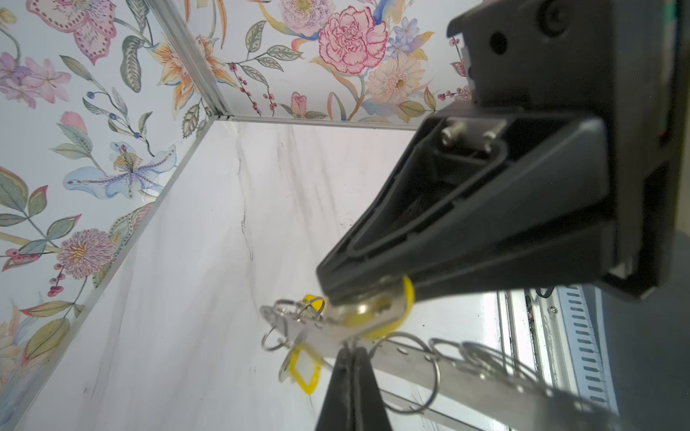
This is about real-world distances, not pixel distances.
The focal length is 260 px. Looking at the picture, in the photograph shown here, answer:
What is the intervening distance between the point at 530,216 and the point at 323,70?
0.682 m

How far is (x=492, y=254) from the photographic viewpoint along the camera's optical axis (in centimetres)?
7.2

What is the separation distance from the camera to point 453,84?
60.6 cm

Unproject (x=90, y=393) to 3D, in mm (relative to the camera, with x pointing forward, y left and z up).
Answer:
(425, 399, -262)

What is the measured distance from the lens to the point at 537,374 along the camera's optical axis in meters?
0.360

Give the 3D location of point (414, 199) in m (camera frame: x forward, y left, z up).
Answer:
(0.104, -0.028, 0.006)

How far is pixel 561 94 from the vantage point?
0.209ft

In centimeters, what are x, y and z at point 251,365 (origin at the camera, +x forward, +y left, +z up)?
(41.4, 14.6, -21.8)

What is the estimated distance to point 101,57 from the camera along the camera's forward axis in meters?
0.523

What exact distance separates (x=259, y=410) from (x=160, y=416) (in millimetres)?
151

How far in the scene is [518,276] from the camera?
75mm

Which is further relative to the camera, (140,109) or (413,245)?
(140,109)

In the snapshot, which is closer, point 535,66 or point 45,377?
point 535,66

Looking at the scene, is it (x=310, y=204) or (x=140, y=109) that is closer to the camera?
(x=310, y=204)

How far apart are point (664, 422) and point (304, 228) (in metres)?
0.568

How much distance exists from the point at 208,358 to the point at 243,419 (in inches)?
4.12

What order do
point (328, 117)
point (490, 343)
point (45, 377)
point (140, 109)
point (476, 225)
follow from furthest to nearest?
1. point (328, 117)
2. point (140, 109)
3. point (45, 377)
4. point (490, 343)
5. point (476, 225)

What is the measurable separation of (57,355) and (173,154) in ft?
1.459

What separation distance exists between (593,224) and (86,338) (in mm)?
685

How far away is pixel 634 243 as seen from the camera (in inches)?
2.84

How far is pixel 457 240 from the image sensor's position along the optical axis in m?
0.069

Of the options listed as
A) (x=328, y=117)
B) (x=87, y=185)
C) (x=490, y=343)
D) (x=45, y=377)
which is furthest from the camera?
(x=328, y=117)

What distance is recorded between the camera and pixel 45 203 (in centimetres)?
47.1
